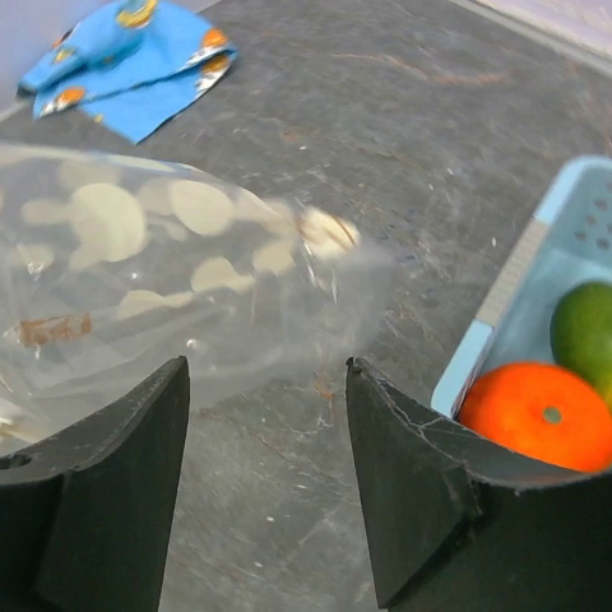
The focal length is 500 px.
Suppose the image were accidentally flipped left-to-right. On which side of centre would the orange toy fruit at [534, 408] then be, left or right? Answer: left
Nudging the basket at [606, 223] so it sits nearer the image's vertical centre line means moving it which way, left or right? Answer: left
